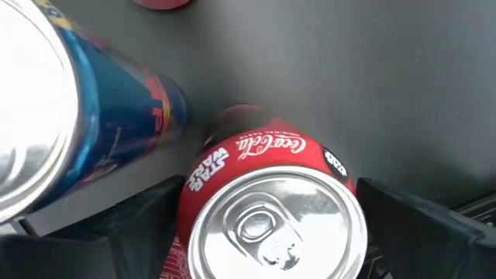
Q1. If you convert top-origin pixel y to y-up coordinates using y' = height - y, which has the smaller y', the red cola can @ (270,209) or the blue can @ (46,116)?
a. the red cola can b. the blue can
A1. a

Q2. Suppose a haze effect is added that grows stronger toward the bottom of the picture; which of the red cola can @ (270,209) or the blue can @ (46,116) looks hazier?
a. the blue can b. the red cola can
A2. b

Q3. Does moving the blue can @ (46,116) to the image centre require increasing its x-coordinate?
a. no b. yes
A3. b

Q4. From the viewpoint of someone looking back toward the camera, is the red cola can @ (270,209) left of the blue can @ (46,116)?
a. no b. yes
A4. b

